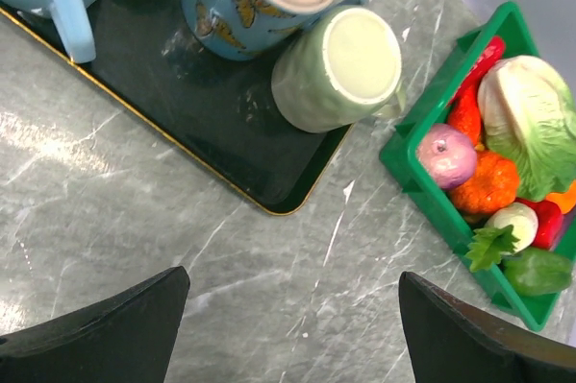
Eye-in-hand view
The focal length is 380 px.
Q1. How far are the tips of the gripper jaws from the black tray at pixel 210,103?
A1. It measures 23.0 centimeters.

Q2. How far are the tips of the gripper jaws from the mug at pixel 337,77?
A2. It measures 18.6 centimeters.

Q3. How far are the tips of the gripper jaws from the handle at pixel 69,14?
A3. It measures 20.4 centimeters.

